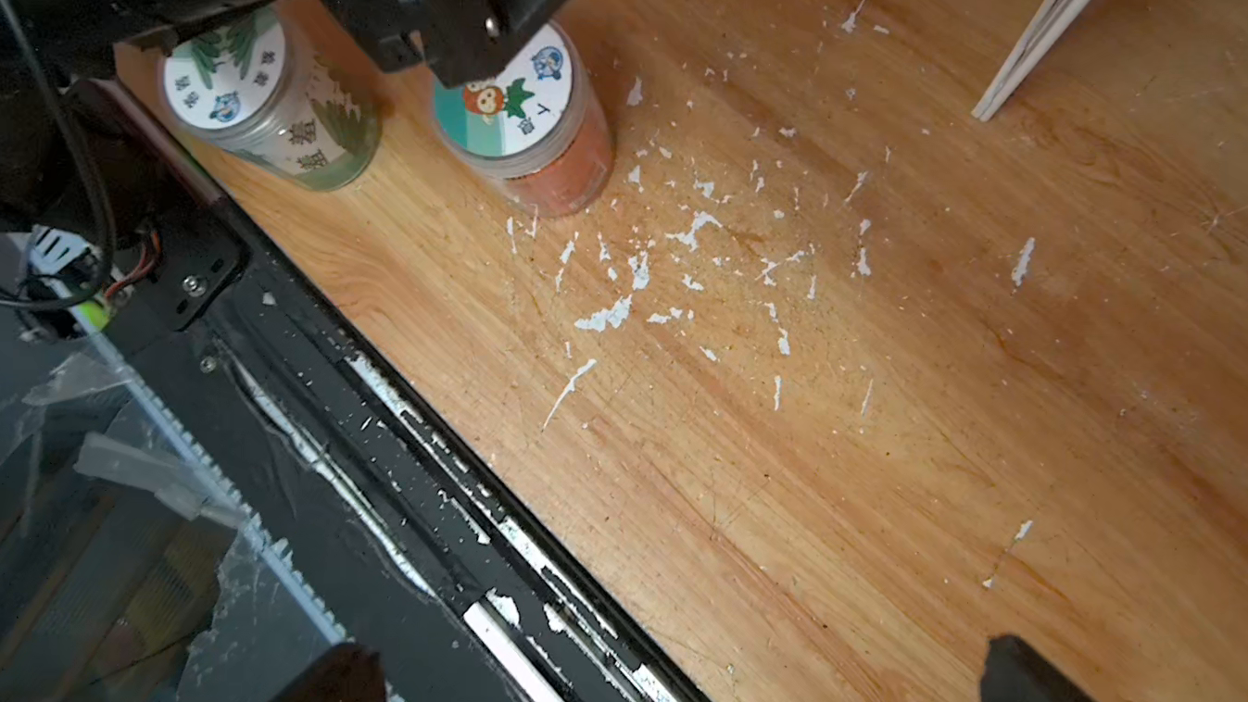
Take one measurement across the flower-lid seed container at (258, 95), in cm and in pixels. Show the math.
Actual span: about 7.5 cm
Edges: (243, 158), (305, 34)
Span in pixels = sqrt((305 - 243)^2 + (158 - 34)^2) = 139 px
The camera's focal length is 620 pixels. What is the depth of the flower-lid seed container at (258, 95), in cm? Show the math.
Distance = focal length * actual span / span in pixels = 620 * 7.5 / 139 = 33.5 cm
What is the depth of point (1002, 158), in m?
0.368
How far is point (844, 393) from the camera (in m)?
0.361
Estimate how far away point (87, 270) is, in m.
0.449
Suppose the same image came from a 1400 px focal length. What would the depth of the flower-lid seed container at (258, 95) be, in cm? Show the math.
Distance = focal length * actual span / span in pixels = 1400 * 7.5 / 139 = 75.5 cm
